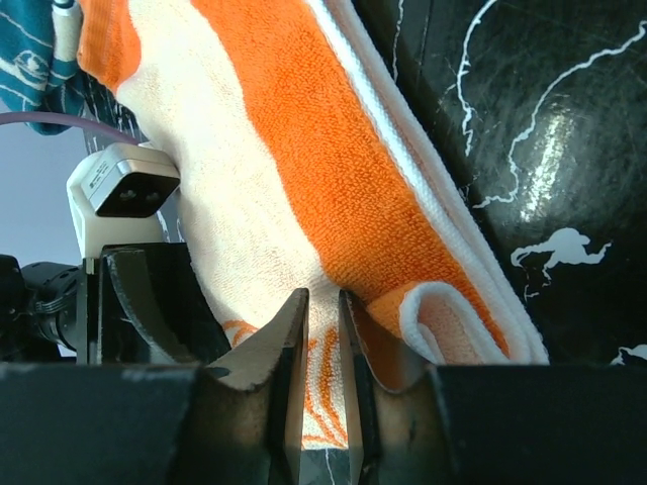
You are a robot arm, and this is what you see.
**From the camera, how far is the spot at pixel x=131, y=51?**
About 25 centimetres.

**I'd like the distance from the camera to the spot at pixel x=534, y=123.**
Looks like 10 centimetres.

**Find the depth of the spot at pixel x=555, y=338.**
11 centimetres or so.

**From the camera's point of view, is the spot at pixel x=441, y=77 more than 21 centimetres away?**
Nope.

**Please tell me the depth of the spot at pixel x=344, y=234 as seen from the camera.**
That's 14 centimetres.

